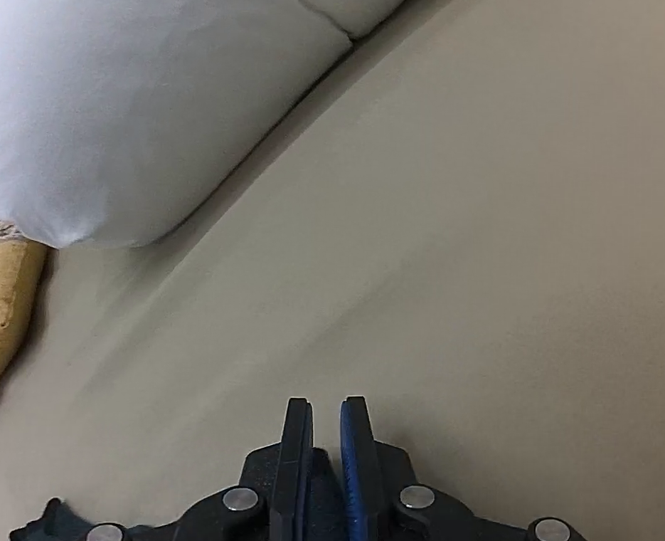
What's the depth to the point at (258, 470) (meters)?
0.090
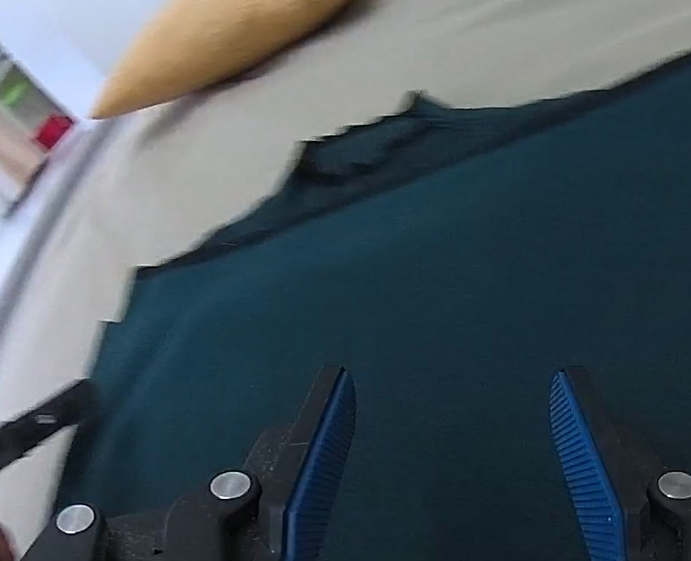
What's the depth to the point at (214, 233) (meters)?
0.384
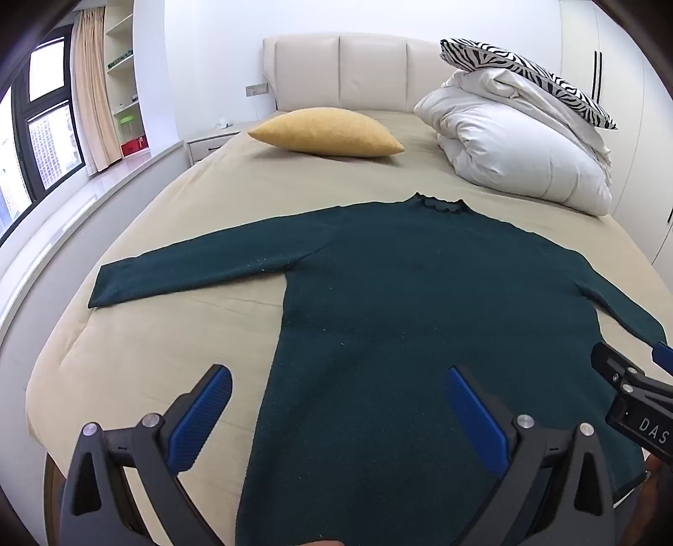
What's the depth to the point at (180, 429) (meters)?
0.062
